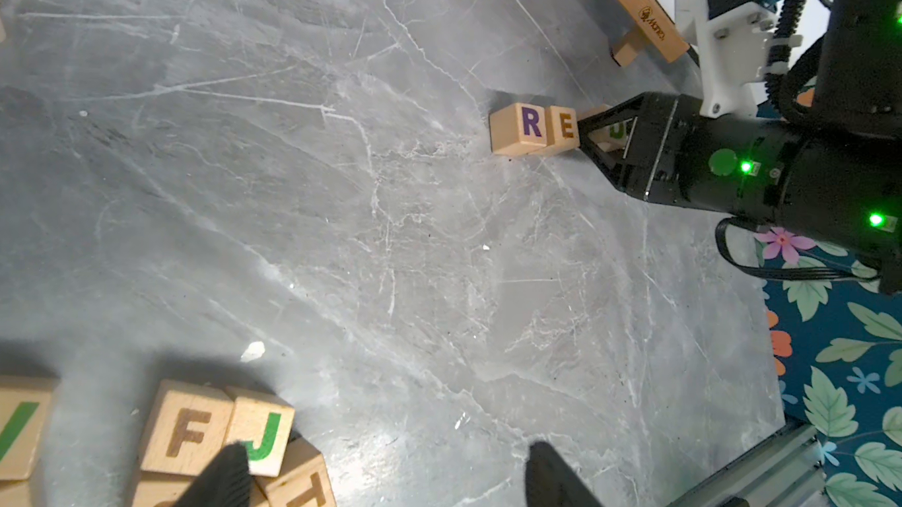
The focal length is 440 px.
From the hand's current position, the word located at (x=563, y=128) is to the right.
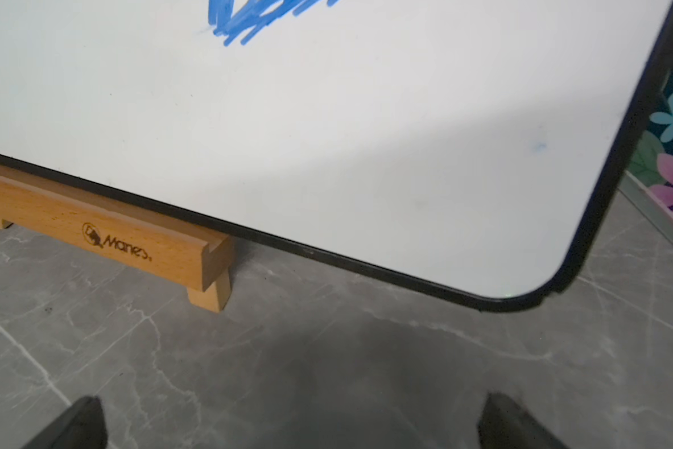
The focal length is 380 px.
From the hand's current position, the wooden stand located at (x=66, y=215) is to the left.
